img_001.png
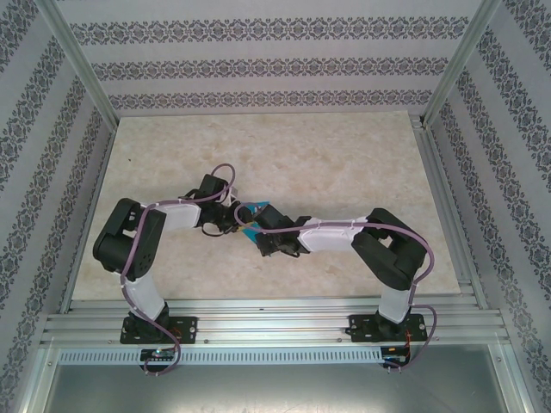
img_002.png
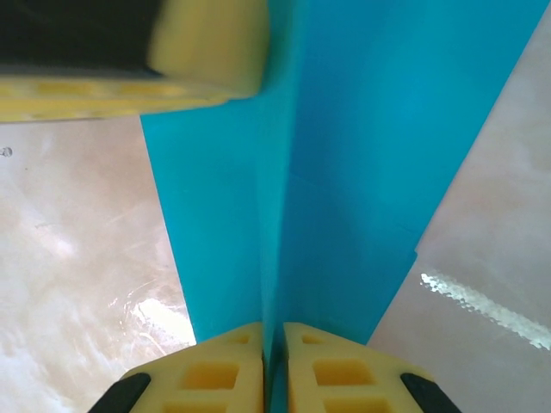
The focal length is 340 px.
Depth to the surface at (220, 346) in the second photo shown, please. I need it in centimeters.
Approx. 7.5 centimeters.

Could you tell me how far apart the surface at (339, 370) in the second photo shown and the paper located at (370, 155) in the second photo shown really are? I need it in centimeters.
Approx. 5.3 centimeters.

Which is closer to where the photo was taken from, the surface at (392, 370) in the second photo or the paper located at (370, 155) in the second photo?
The surface at (392, 370) in the second photo.

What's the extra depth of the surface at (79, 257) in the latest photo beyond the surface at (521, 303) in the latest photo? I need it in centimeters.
Approx. 2.3 centimeters.

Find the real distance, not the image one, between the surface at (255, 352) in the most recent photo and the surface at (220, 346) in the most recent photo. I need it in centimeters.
Approx. 0.8 centimeters.

